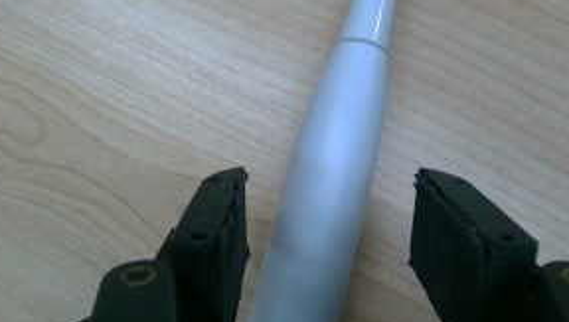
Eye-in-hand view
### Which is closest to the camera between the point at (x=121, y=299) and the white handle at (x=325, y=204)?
The point at (x=121, y=299).

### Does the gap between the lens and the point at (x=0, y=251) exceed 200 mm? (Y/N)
N.

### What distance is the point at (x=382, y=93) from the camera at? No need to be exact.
124 mm.

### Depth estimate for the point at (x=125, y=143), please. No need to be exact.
143 mm.

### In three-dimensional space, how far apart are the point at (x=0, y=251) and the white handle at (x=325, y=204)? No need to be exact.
108 mm.

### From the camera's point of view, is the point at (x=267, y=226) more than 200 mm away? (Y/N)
N.

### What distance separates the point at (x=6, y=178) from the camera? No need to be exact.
143 mm.

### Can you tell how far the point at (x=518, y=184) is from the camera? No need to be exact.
136 mm.

